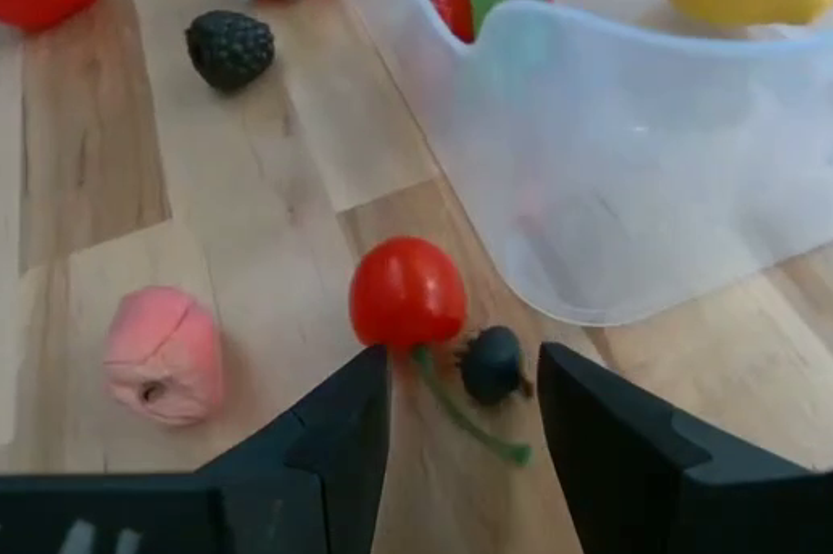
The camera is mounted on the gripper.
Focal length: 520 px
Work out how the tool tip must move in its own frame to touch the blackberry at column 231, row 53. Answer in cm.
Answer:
7.0 cm left, then 6.4 cm up, then 8.1 cm forward.
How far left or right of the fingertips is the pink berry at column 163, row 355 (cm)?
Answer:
6.1 cm left.
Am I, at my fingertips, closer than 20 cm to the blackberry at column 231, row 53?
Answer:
Yes.
